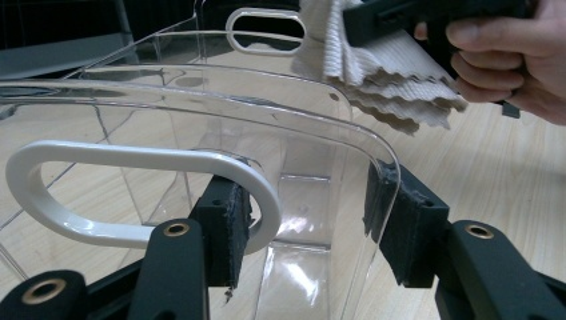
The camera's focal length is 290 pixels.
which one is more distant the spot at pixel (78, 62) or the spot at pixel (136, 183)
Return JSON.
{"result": "spot at pixel (78, 62)"}
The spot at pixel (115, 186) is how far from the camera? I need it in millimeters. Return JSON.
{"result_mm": 262}
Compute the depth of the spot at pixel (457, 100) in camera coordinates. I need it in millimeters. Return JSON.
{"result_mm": 195}
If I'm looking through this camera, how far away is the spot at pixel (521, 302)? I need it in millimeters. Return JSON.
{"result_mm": 48}
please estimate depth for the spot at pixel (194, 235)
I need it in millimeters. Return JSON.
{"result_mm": 65}
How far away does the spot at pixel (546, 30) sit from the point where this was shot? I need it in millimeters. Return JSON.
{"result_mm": 172}
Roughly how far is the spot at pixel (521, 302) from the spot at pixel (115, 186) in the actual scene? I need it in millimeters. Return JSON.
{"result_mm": 287}
